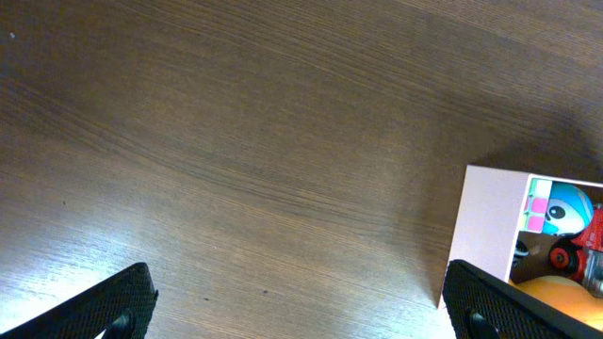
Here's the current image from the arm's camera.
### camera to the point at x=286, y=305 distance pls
38.2 centimeters

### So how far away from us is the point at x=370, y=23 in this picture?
35.4 centimeters

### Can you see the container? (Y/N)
Y

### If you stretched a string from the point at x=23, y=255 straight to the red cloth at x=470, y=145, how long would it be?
no red cloth in view

